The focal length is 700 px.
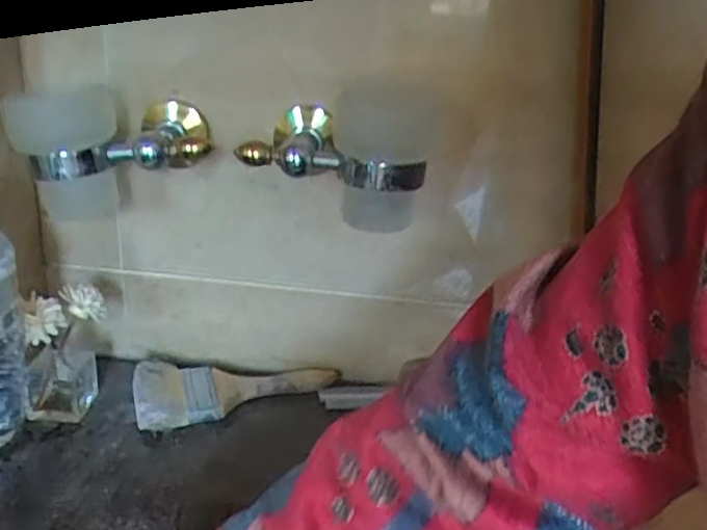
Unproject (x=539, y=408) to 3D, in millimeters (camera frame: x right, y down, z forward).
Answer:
(74, 57, 281)

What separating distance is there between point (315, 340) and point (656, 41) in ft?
1.304

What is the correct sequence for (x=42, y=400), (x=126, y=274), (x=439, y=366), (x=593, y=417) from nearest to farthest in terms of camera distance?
1. (x=593, y=417)
2. (x=439, y=366)
3. (x=42, y=400)
4. (x=126, y=274)

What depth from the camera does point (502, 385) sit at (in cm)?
29.0

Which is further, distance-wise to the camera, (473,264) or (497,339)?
(473,264)

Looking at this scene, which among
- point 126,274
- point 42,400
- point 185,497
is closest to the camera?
point 185,497

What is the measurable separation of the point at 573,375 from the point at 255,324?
0.456 metres

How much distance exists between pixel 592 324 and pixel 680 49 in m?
0.395

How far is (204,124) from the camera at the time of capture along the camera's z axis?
25.01 inches

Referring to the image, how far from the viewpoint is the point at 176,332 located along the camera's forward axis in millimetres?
717

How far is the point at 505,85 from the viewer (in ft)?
1.843

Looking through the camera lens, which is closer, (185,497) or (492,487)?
(492,487)

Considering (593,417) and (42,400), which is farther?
(42,400)

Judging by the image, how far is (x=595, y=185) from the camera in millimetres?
601

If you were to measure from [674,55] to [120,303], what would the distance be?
54.7cm

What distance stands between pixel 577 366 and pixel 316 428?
40.1cm

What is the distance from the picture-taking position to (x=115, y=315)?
698 millimetres

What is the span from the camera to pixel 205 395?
2.145 feet

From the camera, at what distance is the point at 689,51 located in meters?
0.569

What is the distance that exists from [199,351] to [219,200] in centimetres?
18.1

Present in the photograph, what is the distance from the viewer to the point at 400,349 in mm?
698

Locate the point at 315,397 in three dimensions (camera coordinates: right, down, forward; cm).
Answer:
(-3.7, 12.8, 67.8)

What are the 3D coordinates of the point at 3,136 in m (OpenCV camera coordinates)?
(-0.291, -0.107, 0.586)
